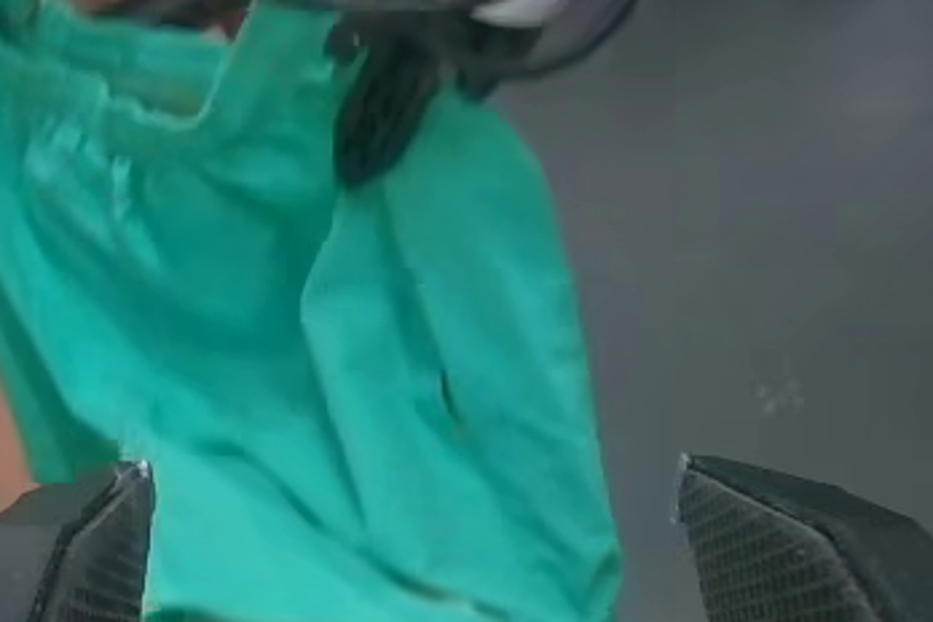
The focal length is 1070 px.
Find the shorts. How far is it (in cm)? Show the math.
Pixel: (277, 368)
Opposite edges: (19, 428), (575, 289)
Size in the image = √((575 - 19)² + (428 - 289)²) = 573 px
Physical size ≈ 23.3 cm
Distance = focal length × physical size / size in the image = 1070 × 23.3 / 573 = 43.5 cm
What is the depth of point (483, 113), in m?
0.406
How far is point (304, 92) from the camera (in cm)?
40.2
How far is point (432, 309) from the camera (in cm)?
43.0
